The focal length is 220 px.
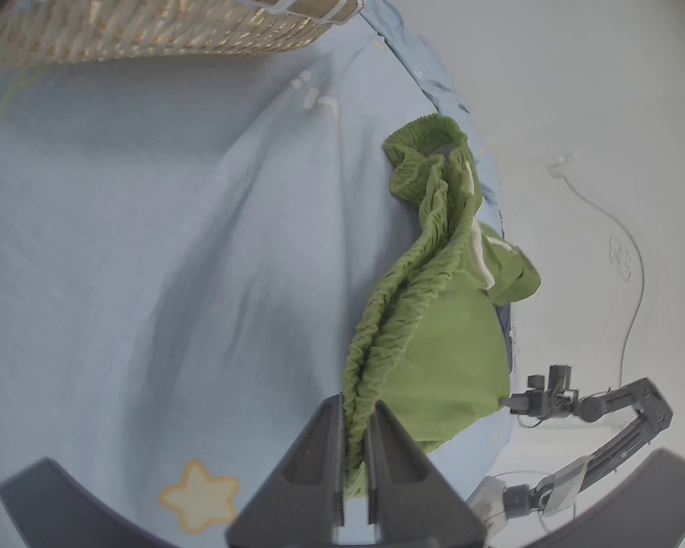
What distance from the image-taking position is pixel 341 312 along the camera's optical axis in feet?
0.44

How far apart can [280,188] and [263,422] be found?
0.12 m

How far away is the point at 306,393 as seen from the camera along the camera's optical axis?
0.349 feet

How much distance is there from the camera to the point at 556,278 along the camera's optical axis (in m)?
0.73

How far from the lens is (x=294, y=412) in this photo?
99 mm

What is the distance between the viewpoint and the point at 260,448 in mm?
81

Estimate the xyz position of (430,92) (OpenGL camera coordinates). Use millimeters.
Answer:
(231, 493, -476)

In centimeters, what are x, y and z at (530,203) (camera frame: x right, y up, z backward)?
(101.7, 39.5, -95.0)

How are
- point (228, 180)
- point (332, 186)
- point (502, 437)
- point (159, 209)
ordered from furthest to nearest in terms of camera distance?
point (502, 437) → point (332, 186) → point (228, 180) → point (159, 209)

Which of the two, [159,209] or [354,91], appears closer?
[159,209]

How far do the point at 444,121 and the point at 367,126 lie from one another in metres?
0.07

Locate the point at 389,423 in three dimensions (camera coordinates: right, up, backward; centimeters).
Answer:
(1.6, -5.3, -6.8)

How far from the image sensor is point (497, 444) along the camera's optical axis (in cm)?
42.4

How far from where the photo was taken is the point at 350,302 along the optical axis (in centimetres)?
14.0

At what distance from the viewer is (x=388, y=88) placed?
0.924 feet

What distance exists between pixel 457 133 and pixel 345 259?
141 mm

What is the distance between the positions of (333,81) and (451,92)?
2.044ft

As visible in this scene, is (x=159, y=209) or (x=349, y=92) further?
(x=349, y=92)

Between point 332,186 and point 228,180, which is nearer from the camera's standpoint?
point 228,180

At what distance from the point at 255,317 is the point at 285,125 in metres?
0.11

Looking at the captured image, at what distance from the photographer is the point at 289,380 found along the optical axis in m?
0.10

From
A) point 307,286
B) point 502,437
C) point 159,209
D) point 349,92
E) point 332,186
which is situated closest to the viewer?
point 159,209

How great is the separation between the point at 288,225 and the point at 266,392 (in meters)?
0.08
